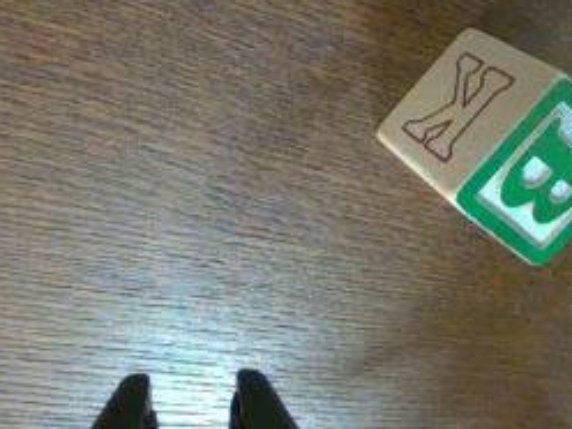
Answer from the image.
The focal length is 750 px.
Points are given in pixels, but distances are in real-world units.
| Euclidean distance the point at x=314, y=404 to the point at x=227, y=74 | 9.4 cm |
| depth to the point at x=86, y=289 | 15.7 cm |
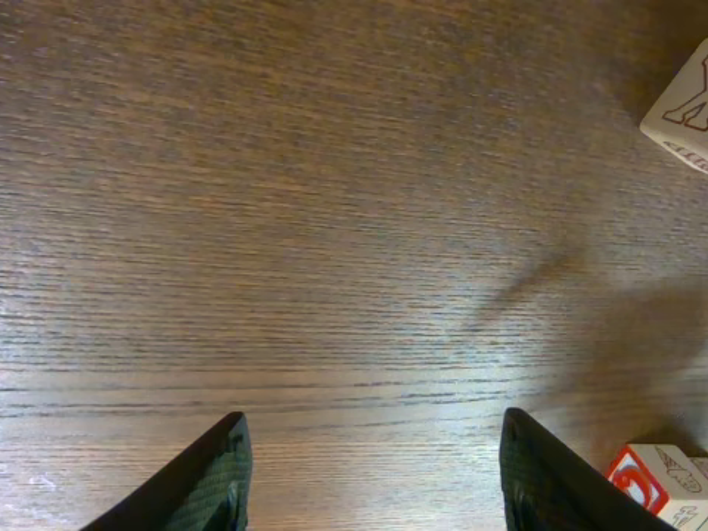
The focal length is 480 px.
| Euclidean distance the point at x=528, y=149 to the point at x=133, y=307 | 12.8 cm |
| depth to the point at x=75, y=111 | 11.9 cm |
